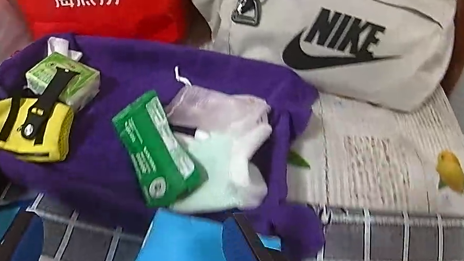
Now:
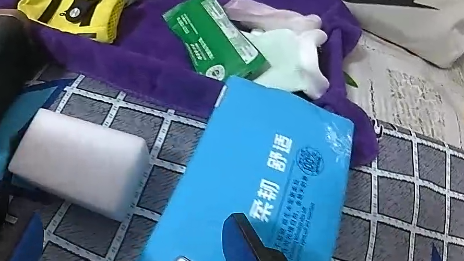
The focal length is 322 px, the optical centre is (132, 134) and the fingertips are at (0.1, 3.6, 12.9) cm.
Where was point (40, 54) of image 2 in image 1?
[2, 177]
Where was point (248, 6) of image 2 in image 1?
[195, 98]
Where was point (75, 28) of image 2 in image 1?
[30, 146]
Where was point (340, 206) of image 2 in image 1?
out of view
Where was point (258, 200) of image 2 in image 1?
out of view
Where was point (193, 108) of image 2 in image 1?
[136, 227]
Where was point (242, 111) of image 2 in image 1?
[164, 252]
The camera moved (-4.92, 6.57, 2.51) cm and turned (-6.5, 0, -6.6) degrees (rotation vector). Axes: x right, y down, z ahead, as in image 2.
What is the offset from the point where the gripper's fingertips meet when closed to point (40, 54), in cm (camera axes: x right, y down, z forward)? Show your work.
Same point in image 1: (2, 177)
Lens distortion: too large to triangulate
Depth by eye ≈ 27.8 cm
Right of the camera ≈ -8.3 cm
Down from the camera ≈ -7.2 cm
From the fingertips = (right, down, depth) - fingertips = (-8.3, -7.2, 27.8) - (0.1, 3.6, 12.9) = (-8.4, -10.8, 14.9) cm
Would closing now pinch that exact spot? no
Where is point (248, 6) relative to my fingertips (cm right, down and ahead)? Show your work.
Same point in image 1: (195, 98)
Lens distortion: too large to triangulate
Depth by eye ≈ 29.6 cm
Right of the camera ≈ 11.9 cm
Down from the camera ≈ -13.1 cm
From the fingertips = (right, down, depth) - fingertips = (11.9, -13.1, 29.6) - (0.1, 3.6, 12.9) = (11.8, -16.7, 16.7) cm
Would closing now pinch that exact spot? no
